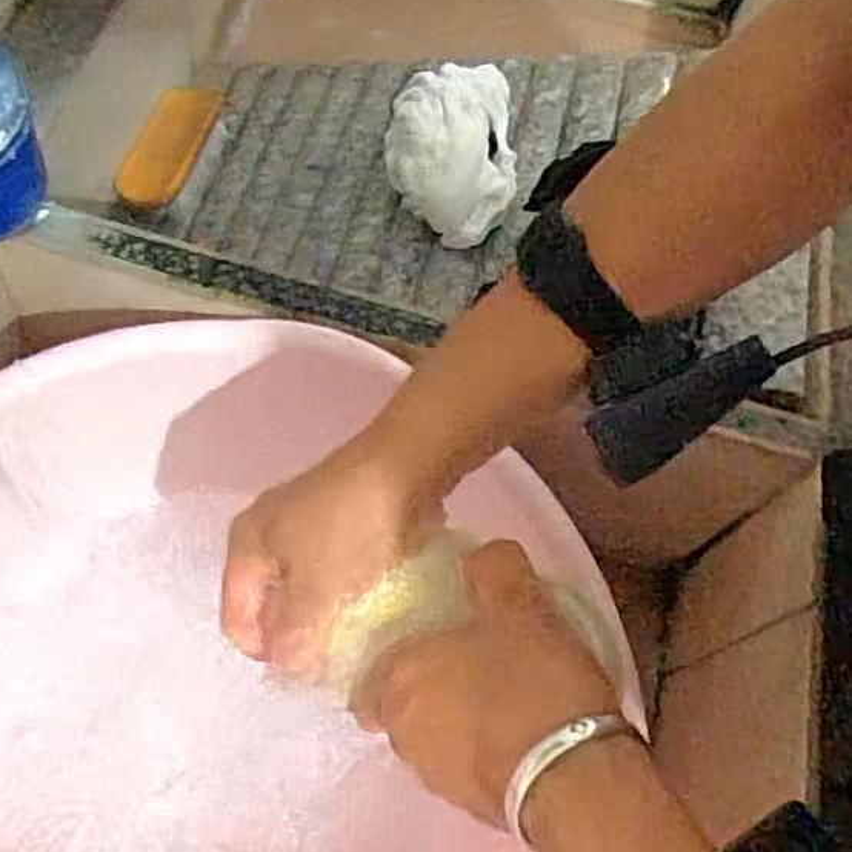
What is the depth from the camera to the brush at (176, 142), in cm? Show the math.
Edges: (203, 86), (132, 210)
True size across the view ≈ 11.8 cm
Size in the image = √((203 - 132)² + (210 - 86)²) = 143 px
Focal length ≈ 900 px
Distance = focal length · true size / size in the image = 900 · 11.8 / 143 = 74.3 cm
